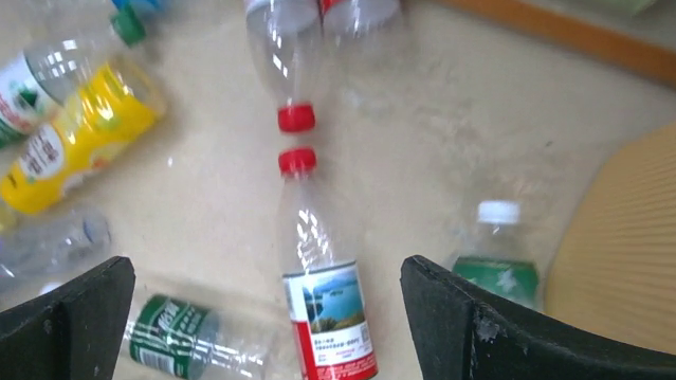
Reading the image line by line, starting at the top like a page of text, which of the yellow bottle seen at x=114, y=108 or the white-labelled bottle seen at x=323, y=288 comes earlier?
A: the yellow bottle
B: the white-labelled bottle
A
Which of the white-labelled bottle seen at x=323, y=288 or the yellow bottle seen at x=114, y=108 would a wiper moving downward from the image's top border reach sooner?
A: the yellow bottle
B: the white-labelled bottle
A
To keep a tool well away from the yellow bottle seen at x=114, y=108, on which side of the white-labelled bottle seen at x=323, y=288 should it wait, right or left in the image?
A: left
B: right
B
